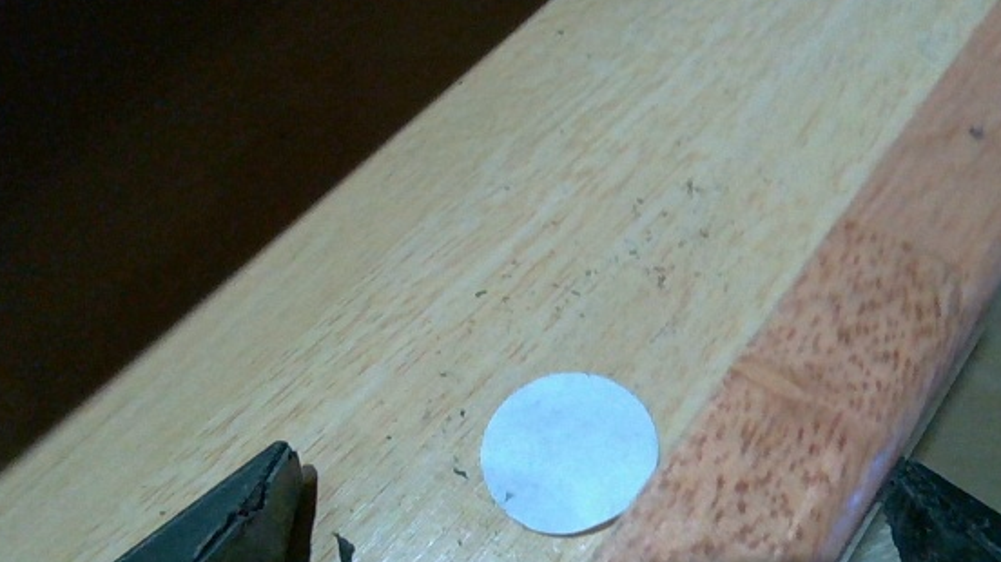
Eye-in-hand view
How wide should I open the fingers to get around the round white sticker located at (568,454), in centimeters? Roughly 2.4 cm
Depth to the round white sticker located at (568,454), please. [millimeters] Roughly 102 mm
